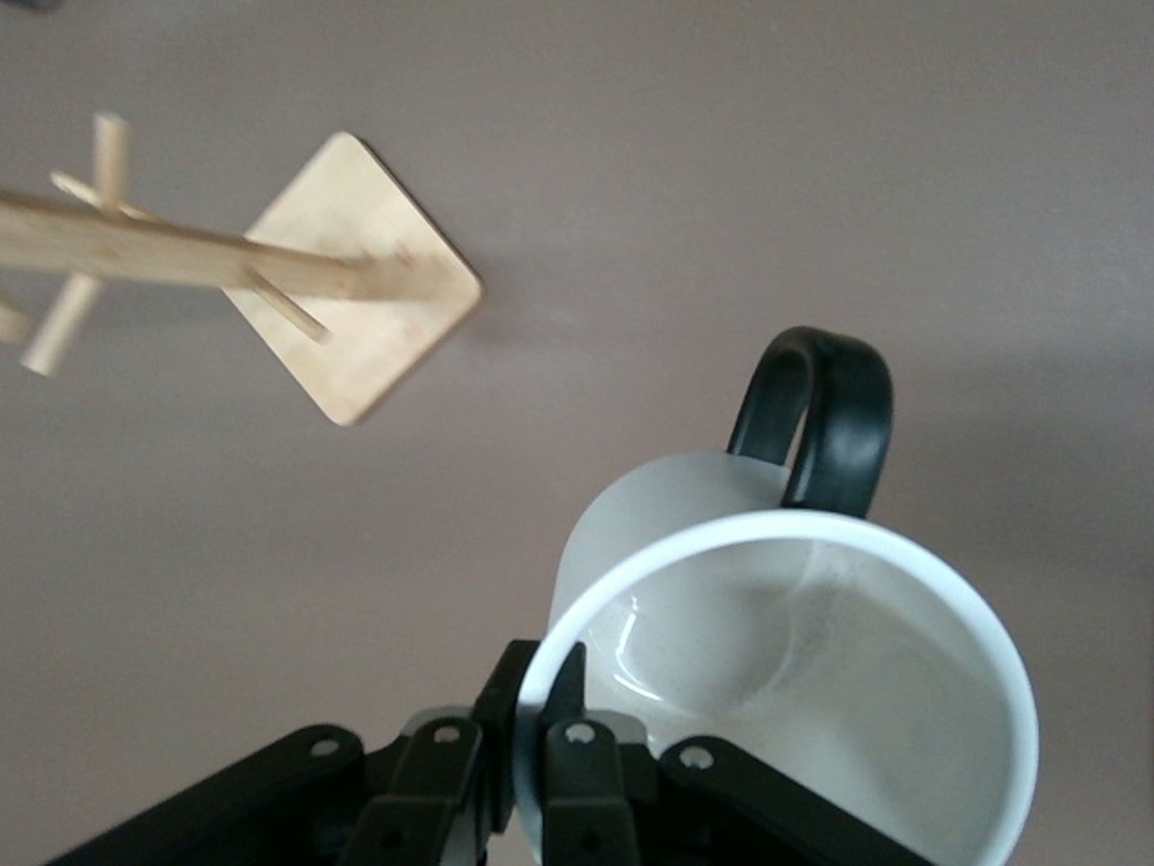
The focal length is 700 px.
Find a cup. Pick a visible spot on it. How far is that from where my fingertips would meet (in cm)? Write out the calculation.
Where the fingertips would meet: pixel (538, 705), depth ~ 16.4 cm
Cup: pixel (740, 605), depth ~ 19.0 cm
Forward = object depth - fingertip depth = 19.0 - 16.4 = 2.6 cm
Right of the fingertips ~ 5.3 cm
Down from the fingertips ~ -1.7 cm
Distance = sqrt(forward**2 + right**2 + down**2) = sqrt(2.6**2 + 5.3**2 + (-1.7)**2) = 6.1 cm
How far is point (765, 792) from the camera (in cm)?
10.1
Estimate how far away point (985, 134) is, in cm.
44.0
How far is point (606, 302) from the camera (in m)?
0.500
